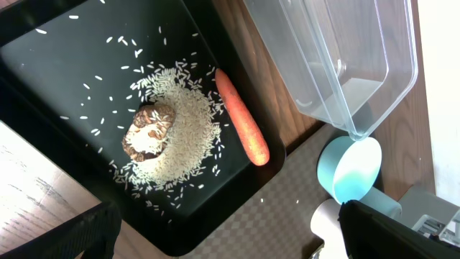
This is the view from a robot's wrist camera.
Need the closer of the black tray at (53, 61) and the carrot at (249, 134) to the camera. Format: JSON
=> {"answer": "black tray"}
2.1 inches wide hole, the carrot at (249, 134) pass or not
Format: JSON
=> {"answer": true}
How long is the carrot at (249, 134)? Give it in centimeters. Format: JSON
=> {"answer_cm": 13.2}
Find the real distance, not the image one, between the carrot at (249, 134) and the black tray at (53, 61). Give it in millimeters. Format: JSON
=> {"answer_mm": 206}
